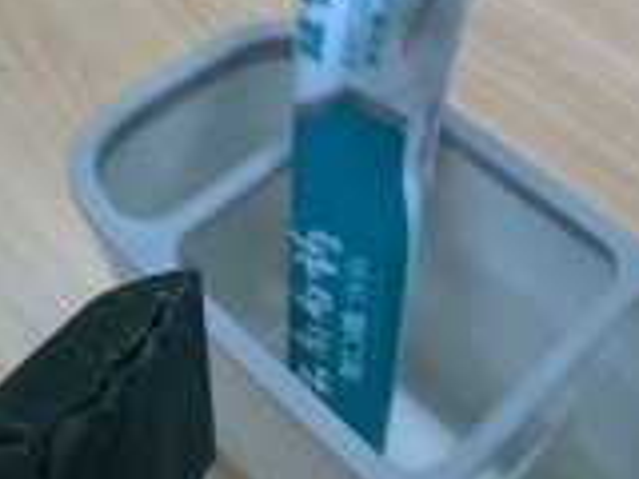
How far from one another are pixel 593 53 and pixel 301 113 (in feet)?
0.768

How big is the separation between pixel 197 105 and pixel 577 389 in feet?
0.385

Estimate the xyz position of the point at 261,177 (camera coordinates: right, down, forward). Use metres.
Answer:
(-0.012, -0.013, 0.194)

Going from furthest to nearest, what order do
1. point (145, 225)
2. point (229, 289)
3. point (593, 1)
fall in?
point (593, 1)
point (229, 289)
point (145, 225)

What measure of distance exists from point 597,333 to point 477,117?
196 millimetres

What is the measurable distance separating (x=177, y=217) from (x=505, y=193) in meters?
0.073

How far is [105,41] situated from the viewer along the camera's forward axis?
0.375 m

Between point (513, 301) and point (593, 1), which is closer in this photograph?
point (513, 301)

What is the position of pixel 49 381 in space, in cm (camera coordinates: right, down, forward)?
(-2.2, 1.2, 7.4)

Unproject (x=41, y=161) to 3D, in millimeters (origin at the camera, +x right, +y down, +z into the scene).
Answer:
(-101, -29, 341)

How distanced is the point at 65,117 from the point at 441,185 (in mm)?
189

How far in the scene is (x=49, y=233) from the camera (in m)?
0.323

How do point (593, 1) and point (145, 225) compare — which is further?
point (593, 1)

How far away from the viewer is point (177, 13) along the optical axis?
1.261 ft

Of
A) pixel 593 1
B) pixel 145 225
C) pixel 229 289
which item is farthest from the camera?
pixel 593 1

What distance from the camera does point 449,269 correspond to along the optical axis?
0.232 m

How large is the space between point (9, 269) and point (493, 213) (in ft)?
0.603

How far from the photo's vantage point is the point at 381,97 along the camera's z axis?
175mm

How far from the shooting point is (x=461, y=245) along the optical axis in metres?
0.221

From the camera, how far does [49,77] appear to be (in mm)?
365

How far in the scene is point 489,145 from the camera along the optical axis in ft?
0.645

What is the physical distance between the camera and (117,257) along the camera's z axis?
7.39 inches
